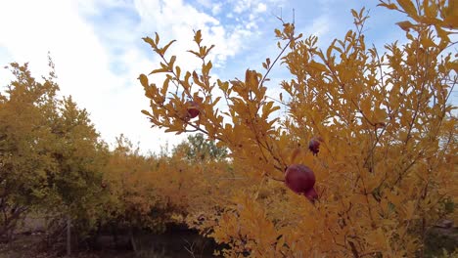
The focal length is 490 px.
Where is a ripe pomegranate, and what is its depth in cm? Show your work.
Position in the image: (300, 181)
Edges: (289, 166), (315, 198)
Apparent span = √((315 − 289)² + (198 − 166)²) = 41 px
Actual span ≈ 9.8 cm
Distance from the camera = focal length × actual span ÷ apparent span = 490 × 9.8 ÷ 41 = 117.1 cm
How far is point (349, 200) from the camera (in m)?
1.26
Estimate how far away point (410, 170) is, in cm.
153.5
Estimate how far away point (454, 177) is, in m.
1.50
